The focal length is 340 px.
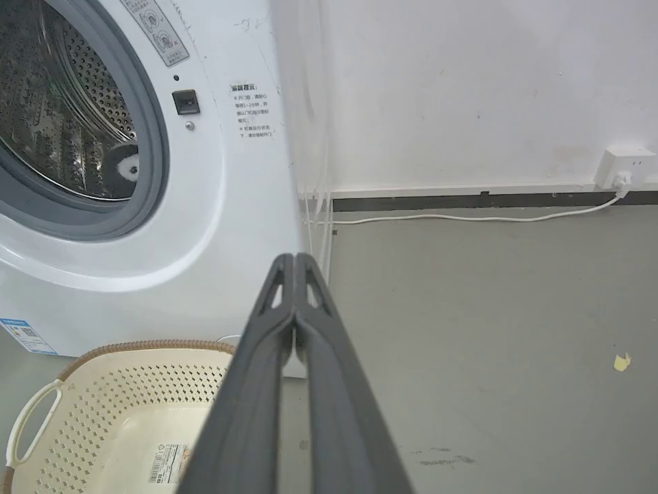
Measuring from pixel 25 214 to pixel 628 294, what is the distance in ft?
3.482

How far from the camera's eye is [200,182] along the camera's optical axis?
1.160ft

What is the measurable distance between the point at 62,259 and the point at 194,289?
219 mm

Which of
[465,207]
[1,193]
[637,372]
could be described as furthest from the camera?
[465,207]

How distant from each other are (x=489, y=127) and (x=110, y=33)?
0.790 metres

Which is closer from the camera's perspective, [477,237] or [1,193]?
[1,193]

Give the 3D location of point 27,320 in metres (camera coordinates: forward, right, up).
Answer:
(0.531, -0.543, -0.133)

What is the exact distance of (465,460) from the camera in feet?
1.631

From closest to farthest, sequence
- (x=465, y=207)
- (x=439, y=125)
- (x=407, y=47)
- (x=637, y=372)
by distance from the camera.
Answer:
1. (x=637, y=372)
2. (x=407, y=47)
3. (x=439, y=125)
4. (x=465, y=207)

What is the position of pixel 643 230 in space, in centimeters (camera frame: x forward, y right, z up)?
(85.1, 73.8, 3.8)

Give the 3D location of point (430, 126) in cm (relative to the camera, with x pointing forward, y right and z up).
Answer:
(81.6, 23.5, 28.5)

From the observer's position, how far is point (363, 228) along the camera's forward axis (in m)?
0.923

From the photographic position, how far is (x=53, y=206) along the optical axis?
444 mm

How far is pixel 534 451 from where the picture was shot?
0.504m

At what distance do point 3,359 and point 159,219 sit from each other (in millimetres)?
619

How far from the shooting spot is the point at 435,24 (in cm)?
69.0

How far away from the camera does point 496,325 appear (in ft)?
2.205

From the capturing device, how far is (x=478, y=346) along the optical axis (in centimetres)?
63.9

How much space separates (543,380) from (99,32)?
759 millimetres

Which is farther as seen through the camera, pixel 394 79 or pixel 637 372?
pixel 394 79

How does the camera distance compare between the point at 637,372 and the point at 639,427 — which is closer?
the point at 639,427

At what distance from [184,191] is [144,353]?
283mm

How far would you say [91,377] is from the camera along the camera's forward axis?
474 millimetres
